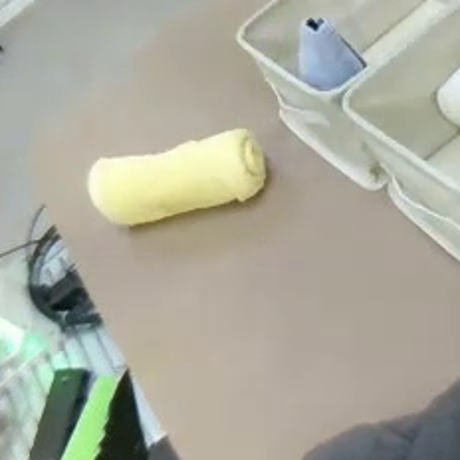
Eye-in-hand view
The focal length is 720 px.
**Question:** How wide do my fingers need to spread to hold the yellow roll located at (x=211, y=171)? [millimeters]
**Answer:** 75 millimeters.

